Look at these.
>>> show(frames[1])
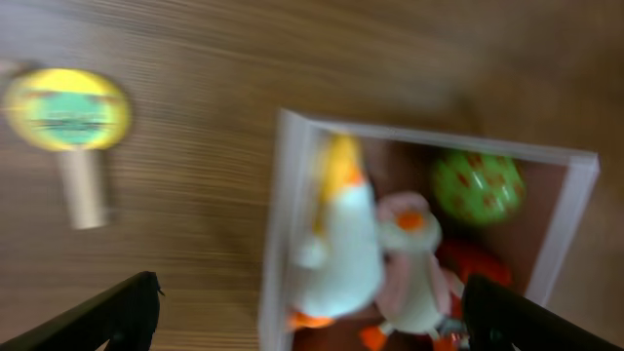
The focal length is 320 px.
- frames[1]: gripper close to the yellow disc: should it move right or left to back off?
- right
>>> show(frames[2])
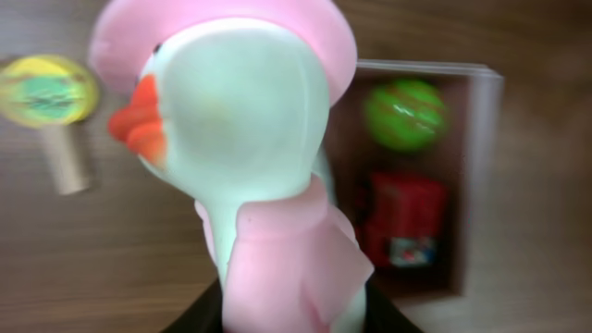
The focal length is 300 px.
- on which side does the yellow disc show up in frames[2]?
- left
